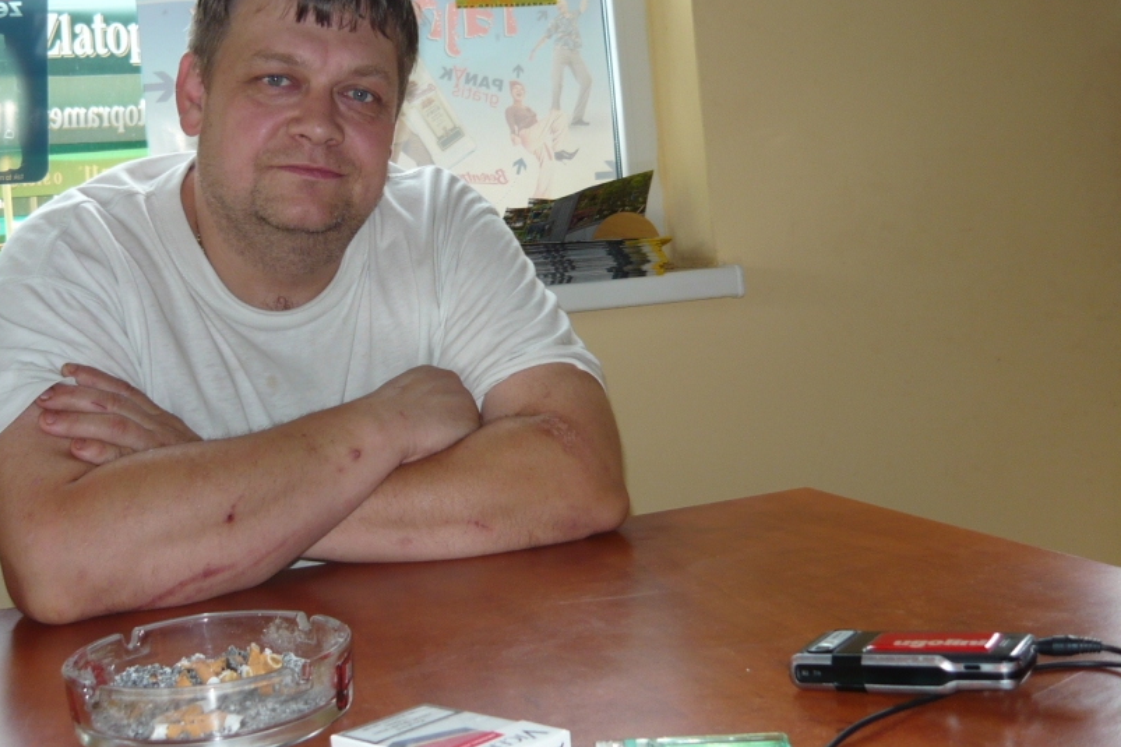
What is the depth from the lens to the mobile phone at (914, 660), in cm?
68.6
